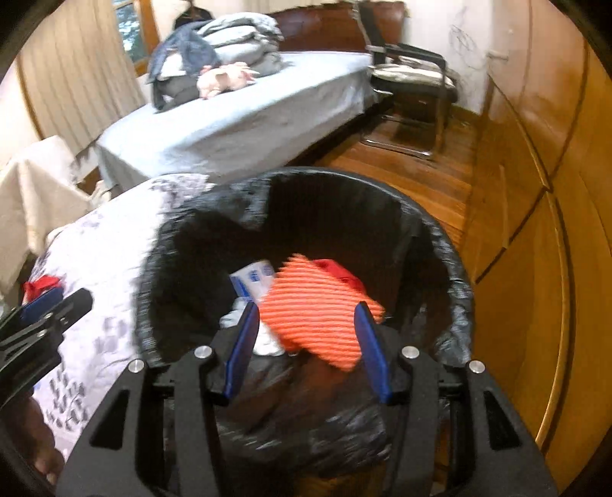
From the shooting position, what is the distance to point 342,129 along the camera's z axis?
1225mm

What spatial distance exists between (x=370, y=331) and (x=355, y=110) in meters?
1.449

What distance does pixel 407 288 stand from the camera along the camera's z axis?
9.90 inches

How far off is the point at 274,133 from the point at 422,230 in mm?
810

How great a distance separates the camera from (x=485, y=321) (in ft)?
0.966

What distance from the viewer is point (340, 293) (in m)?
0.278

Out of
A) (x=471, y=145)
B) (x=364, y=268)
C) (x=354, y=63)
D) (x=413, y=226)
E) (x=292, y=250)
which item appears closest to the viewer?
(x=413, y=226)

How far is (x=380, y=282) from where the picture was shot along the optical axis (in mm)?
289

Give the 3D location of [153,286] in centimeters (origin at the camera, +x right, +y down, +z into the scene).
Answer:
(-16.0, 3.7, 20.6)

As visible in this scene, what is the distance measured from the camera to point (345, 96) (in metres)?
1.100

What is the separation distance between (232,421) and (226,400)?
11.0cm

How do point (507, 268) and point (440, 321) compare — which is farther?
point (507, 268)

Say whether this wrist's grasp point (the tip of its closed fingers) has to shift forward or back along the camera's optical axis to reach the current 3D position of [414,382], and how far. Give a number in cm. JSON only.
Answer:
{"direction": "back", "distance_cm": 7.0}

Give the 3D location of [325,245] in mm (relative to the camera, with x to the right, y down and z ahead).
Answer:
(26, -7, 337)

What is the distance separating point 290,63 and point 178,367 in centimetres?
180.7

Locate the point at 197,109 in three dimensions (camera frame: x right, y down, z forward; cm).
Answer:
(-48.4, -62.5, 81.7)

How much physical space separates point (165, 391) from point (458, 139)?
1.920 meters

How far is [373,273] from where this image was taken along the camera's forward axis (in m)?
0.298

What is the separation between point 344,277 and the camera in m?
0.314

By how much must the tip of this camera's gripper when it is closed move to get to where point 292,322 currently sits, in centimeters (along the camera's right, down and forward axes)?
(-1.9, 5.0, 14.4)

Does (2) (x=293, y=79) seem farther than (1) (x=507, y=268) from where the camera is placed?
Yes

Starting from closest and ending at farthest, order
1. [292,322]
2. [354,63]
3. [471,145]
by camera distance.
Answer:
[292,322]
[354,63]
[471,145]

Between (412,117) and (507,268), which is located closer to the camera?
(507,268)

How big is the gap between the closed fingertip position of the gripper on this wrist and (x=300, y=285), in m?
0.162

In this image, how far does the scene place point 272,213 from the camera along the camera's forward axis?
308 mm

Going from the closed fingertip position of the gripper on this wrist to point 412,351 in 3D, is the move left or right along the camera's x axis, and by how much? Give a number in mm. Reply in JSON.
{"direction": "right", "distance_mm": 37}

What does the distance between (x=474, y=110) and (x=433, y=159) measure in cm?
96.1
